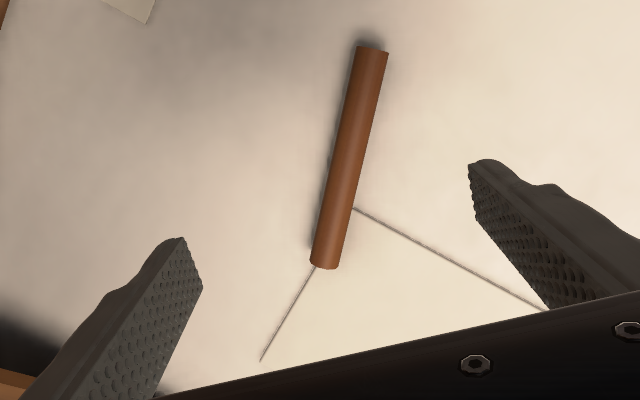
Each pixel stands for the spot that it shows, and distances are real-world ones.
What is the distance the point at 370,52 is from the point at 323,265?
0.135m

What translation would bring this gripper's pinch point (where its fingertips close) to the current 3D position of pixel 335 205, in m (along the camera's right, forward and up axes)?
(0.006, 0.115, 0.008)

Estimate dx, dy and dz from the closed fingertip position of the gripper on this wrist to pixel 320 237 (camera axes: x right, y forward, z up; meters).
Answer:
(-0.003, 0.123, -0.013)

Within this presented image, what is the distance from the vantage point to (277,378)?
0.073 metres

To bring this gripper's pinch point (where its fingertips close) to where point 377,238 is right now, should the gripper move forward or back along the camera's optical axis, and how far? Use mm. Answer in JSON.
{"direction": "forward", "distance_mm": 139}

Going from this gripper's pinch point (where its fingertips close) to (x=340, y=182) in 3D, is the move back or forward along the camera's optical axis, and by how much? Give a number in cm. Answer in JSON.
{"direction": "forward", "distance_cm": 11.1}

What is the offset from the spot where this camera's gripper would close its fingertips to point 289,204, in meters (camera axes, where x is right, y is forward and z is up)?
(-0.024, 0.140, 0.008)

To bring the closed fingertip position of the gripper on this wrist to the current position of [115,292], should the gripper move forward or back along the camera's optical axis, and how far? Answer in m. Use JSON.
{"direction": "back", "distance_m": 0.036}

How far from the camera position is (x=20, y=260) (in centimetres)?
34.8

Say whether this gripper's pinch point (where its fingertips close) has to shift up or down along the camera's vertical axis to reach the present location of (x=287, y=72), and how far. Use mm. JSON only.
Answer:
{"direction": "up", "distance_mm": 92}

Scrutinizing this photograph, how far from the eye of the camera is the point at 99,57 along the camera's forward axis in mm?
305

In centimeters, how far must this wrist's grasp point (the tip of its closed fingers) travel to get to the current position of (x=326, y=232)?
12.0

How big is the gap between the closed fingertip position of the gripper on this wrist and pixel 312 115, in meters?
0.139

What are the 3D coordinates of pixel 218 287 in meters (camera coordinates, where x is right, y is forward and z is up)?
(-0.073, 0.345, -0.063)

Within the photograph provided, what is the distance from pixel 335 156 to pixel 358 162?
0.015 m

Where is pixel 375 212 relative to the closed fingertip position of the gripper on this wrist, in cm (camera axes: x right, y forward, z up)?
(3.4, 13.8, 0.3)

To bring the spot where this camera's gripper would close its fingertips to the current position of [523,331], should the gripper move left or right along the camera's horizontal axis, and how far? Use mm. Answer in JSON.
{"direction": "right", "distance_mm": 26}

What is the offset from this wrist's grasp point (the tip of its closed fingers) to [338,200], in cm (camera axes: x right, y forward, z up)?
(0.8, 11.4, 1.1)

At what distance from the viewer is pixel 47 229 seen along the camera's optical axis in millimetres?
340
